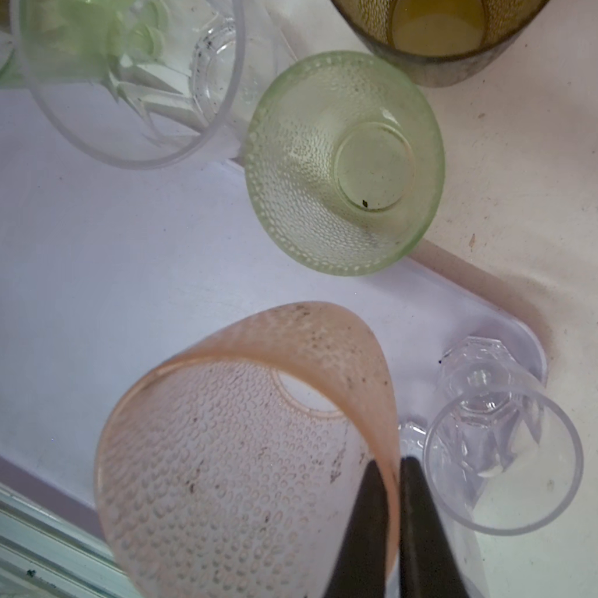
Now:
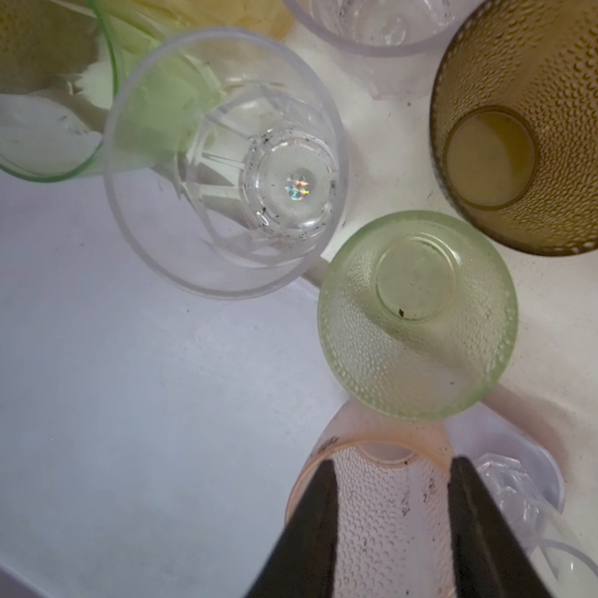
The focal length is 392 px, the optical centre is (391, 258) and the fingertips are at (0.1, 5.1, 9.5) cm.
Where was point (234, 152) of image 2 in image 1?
[178, 60]
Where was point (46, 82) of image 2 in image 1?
out of view
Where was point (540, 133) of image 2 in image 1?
out of view
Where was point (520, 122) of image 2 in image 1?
out of view
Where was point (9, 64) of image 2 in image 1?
out of view
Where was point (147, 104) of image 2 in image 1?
out of view
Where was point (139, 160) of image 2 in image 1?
[69, 64]
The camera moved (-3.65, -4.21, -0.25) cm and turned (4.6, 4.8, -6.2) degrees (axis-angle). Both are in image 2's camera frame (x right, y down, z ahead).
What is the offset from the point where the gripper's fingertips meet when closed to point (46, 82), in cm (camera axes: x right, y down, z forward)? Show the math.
Same point in image 1: out of view, so can't triangulate
Depth by eye ≈ 18.0 cm
Right of the camera ≈ -15.9 cm
Down from the camera ≈ -7.5 cm
From the fingertips = (right, down, depth) − fingertips = (-15.9, -7.5, 18.0) − (0.1, 5.1, 9.5) = (-16.0, -12.6, 8.5) cm
Between the fingers? no
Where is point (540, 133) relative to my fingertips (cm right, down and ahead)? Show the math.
Same point in image 1: out of view, so can't triangulate
Depth by eye ≈ 20.1 cm
Right of the camera ≈ 7.6 cm
Down from the camera ≈ -6.0 cm
From the fingertips = (right, down, depth) − fingertips = (7.6, -6.0, 20.1) − (0.1, 5.1, 9.5) = (7.5, -11.1, 10.6) cm
Between the fingers? no
